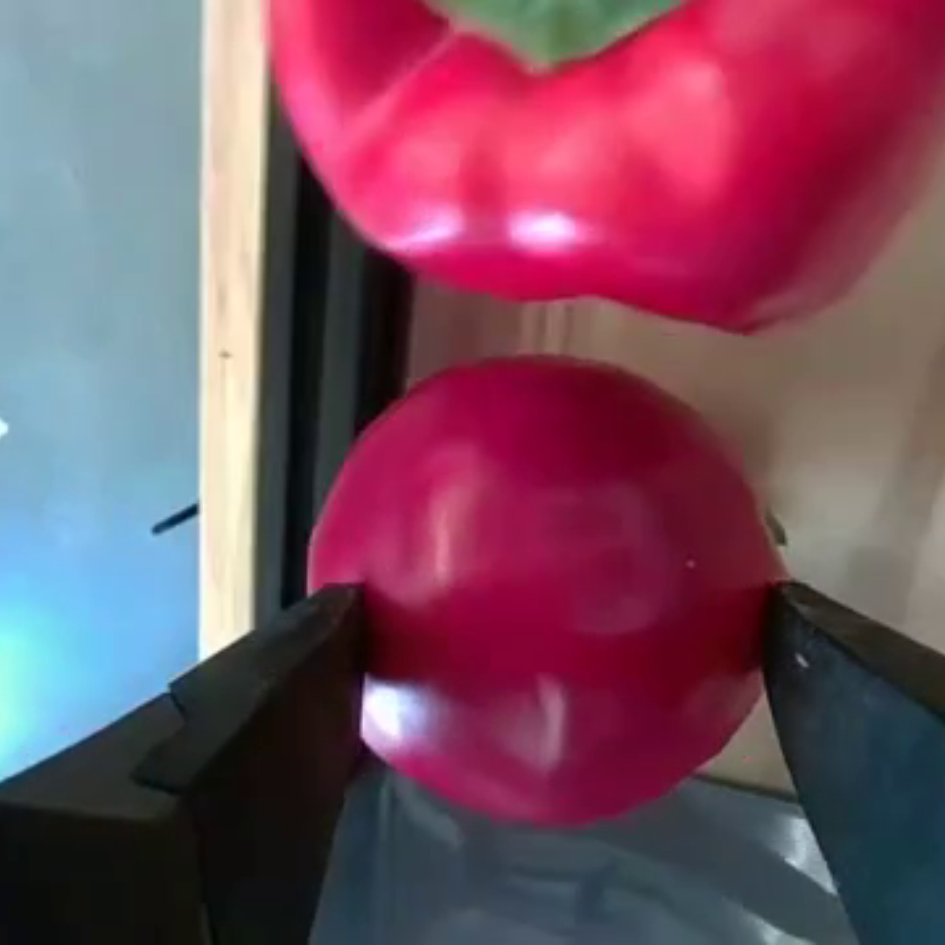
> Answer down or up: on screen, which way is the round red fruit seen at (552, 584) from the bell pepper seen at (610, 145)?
Down.
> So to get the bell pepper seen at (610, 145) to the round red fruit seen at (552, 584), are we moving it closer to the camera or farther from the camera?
Farther.
